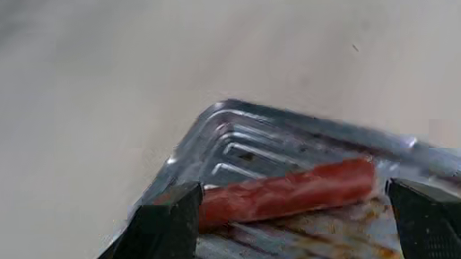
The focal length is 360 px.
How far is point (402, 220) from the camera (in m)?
0.094
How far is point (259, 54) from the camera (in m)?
0.211
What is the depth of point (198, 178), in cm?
16.1
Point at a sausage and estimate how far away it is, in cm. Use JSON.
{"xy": [348, 182], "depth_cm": 14.6}
